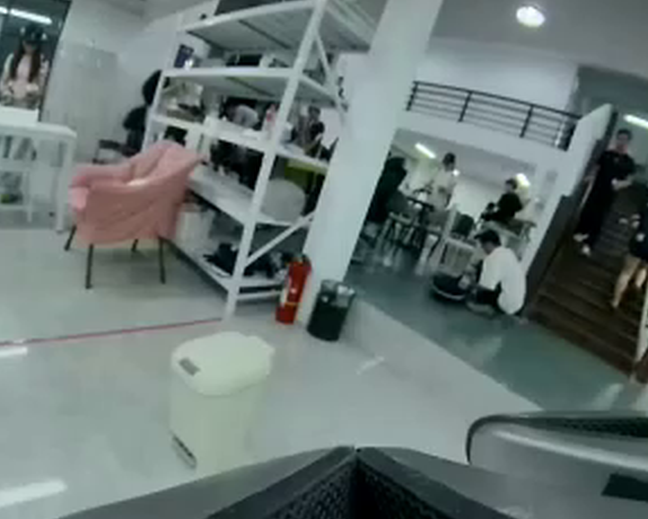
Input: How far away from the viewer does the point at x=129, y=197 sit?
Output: Looks like 1.75 meters.
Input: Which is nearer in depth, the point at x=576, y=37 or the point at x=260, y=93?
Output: Pretty sure it's the point at x=260, y=93.
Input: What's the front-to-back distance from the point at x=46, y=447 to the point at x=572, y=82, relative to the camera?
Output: Roughly 4.81 meters farther from the camera.
